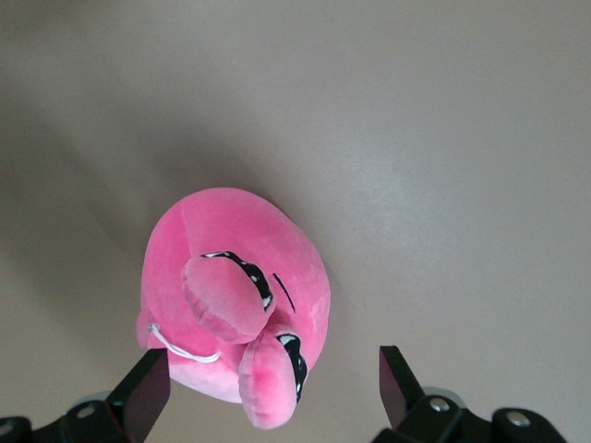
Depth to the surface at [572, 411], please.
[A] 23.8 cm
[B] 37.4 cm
[B]
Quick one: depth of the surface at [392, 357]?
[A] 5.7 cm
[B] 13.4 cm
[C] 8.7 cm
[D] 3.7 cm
[B]
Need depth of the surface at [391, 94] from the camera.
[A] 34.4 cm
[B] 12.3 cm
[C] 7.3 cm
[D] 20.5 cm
[A]
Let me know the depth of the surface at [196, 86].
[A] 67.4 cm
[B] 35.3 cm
[B]
